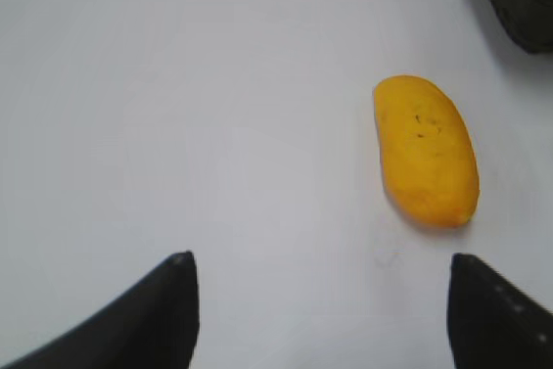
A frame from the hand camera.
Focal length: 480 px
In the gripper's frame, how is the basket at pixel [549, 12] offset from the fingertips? right 17.7 cm / up 4.9 cm / forward 29.0 cm
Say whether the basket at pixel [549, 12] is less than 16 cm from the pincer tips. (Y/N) N
